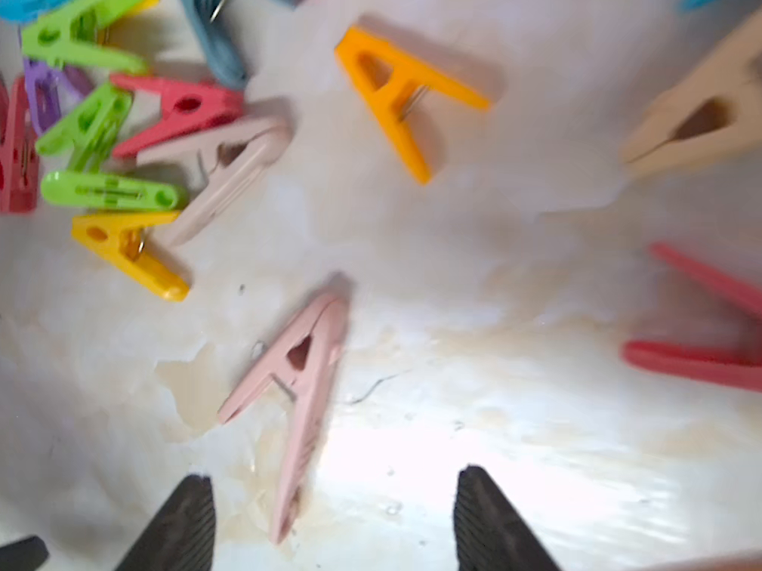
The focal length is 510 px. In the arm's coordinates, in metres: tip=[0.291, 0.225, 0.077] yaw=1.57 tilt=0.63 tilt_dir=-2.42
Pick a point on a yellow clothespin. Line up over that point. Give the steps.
Yellow clothespin: at (389, 99)
Going straight down, the gripper lands at: (437, 394)
Gap right in the picture ≈ -0.012 m
Gap up in the picture ≈ 0.083 m
Picture right, in the arm's axes = (cos(yaw), sin(yaw)) = (cos(1.57), sin(1.57)) = (0.001, 1.000)
Picture up, in the arm's axes = (-sin(yaw), cos(yaw)) = (-1.000, 0.001)
Move = gap right × picture right + gap up × picture up = -0.012 × (0.001, 1.000) + 0.083 × (-1.000, 0.001) = (-0.083, -0.012) m
New position = tip + move = (0.291, 0.225) + (-0.083, -0.012) = (0.208, 0.213) m
Length of the move = √((-0.083)² + (-0.012)²) = 0.084 m
Lined up to begin with (within 0.02 m)? 0.084 ≥ 0.02, so no
